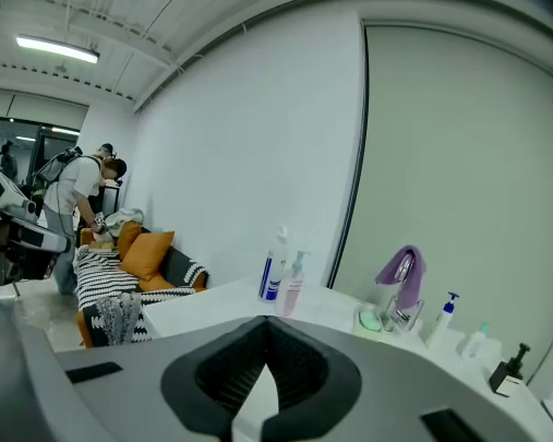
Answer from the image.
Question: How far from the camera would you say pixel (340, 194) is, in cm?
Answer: about 57.3 cm

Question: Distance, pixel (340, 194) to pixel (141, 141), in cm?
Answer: about 285.7 cm

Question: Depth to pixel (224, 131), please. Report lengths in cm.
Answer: about 92.4 cm

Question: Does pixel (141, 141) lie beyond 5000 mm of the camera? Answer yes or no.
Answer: no

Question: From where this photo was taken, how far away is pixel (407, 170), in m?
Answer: about 0.598 m

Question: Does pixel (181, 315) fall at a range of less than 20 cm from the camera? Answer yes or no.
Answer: no

